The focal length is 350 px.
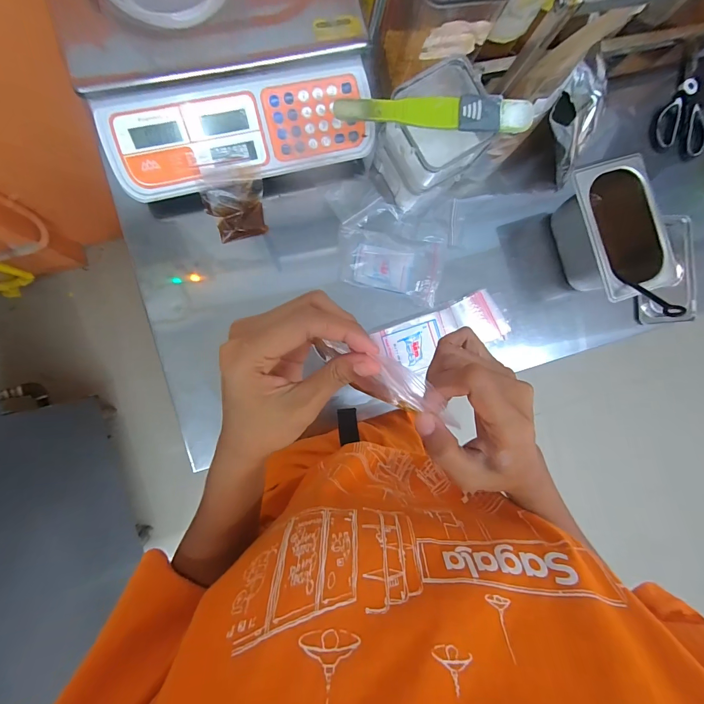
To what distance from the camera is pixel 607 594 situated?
204 mm

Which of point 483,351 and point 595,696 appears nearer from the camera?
point 595,696

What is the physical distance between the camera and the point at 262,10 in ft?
1.44

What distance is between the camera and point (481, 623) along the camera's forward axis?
0.19 meters

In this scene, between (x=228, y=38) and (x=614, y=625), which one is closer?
(x=614, y=625)

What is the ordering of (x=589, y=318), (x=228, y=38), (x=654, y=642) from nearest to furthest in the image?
(x=654, y=642) → (x=228, y=38) → (x=589, y=318)

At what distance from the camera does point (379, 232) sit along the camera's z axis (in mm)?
519

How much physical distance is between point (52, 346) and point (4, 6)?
976 mm

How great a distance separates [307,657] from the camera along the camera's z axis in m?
0.17

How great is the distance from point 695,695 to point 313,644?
7.21 inches

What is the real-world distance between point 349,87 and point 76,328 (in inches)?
54.91

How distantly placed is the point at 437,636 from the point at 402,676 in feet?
0.09

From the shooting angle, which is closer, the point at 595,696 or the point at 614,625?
the point at 595,696

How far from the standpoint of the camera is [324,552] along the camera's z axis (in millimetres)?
216

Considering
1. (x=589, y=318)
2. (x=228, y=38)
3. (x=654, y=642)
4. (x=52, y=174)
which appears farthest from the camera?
(x=52, y=174)

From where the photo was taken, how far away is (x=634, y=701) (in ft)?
0.54

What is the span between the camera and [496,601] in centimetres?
19.7

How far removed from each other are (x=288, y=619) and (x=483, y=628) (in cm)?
10.5

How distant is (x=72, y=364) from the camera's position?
136.3 centimetres

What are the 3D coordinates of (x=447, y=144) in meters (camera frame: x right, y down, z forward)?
(0.126, -0.274, 0.464)

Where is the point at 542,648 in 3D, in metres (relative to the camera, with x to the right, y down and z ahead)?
(0.099, 0.153, 0.182)

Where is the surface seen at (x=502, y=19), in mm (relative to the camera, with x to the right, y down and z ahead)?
(191, -420, 444)

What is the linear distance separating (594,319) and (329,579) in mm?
548
